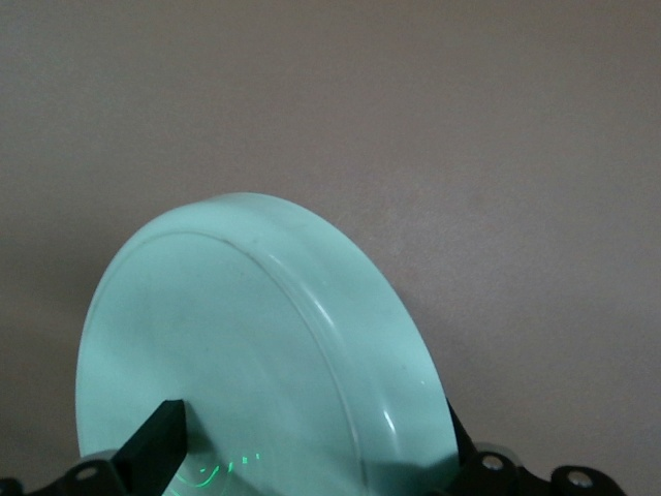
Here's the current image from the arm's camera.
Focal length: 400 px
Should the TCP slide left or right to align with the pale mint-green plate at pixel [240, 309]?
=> Left
